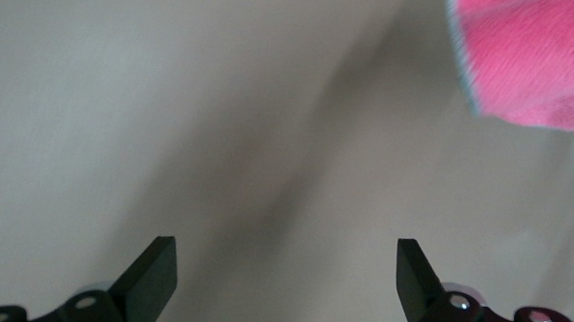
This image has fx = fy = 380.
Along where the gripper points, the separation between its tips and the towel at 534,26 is 3.5 centimetres.
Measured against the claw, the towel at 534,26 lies right.
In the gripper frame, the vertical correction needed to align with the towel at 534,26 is 10.0 centimetres up.
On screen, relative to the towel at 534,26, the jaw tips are lower.
